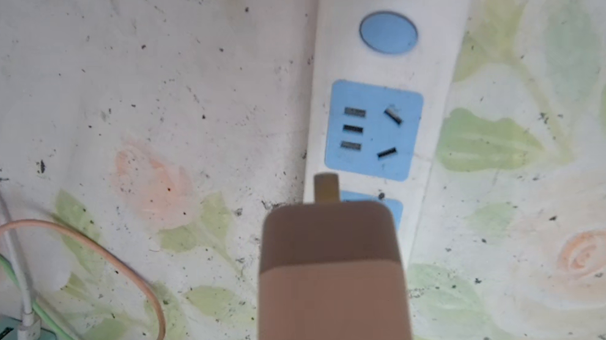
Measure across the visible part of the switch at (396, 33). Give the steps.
Actual span ≈ 2.0 cm
Opposite edges: (359, 33), (417, 33)
Span in the image = 417 − 359 = 58 px
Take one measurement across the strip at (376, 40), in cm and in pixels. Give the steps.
Actual span ≈ 5.0 cm
Opposite edges: (316, 34), (460, 49)
Span in the image = √((460 − 316)² + (49 − 34)²) = 145 px
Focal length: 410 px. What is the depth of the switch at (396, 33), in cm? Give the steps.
Depth = focal length × actual span / span in the image = 410 × 2.0 / 58 = 14.1 cm
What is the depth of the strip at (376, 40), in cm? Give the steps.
Depth = focal length × actual span / span in the image = 410 × 5.0 / 145 = 14.1 cm
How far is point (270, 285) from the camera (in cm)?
8.0
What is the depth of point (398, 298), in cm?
8.0
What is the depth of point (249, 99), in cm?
18.9
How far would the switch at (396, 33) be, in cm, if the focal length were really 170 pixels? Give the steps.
Depth = focal length × actual span / span in the image = 170 × 2.0 / 58 = 5.9 cm
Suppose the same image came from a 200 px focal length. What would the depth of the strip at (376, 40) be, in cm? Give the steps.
Depth = focal length × actual span / span in the image = 200 × 5.0 / 145 = 6.9 cm
